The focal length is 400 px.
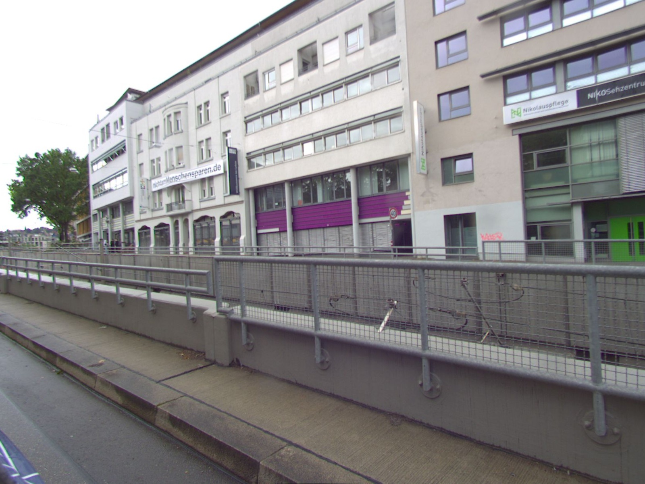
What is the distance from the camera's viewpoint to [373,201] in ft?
88.8

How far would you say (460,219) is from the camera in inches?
1089

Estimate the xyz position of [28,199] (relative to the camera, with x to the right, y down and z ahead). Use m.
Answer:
(-48.56, -6.83, 65.78)

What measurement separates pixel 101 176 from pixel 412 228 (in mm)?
45670

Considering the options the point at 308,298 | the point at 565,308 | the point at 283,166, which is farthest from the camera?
the point at 283,166

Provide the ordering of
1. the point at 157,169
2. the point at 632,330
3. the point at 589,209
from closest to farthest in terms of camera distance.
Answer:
1. the point at 632,330
2. the point at 589,209
3. the point at 157,169

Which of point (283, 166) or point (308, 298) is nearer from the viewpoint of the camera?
point (308, 298)

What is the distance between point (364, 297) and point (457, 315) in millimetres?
3012

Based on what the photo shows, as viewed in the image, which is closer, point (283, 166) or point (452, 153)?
point (452, 153)

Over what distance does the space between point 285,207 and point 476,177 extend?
19.8 meters

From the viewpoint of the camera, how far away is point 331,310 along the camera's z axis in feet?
45.1

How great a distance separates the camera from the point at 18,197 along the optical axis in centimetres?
6801

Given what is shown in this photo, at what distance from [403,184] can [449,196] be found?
394 centimetres

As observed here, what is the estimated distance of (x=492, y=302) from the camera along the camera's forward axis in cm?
1025

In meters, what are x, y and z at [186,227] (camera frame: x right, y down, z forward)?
(-13.95, -1.47, 41.20)

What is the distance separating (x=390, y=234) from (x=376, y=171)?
173 inches

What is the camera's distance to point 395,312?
12027 mm

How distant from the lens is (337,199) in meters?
31.4

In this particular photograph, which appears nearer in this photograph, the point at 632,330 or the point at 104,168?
the point at 632,330

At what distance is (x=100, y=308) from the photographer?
6.48 meters

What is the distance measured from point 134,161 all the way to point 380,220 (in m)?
34.3

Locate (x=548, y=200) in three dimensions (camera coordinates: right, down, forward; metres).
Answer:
(11.35, -2.05, 20.43)

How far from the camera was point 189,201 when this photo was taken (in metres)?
39.8
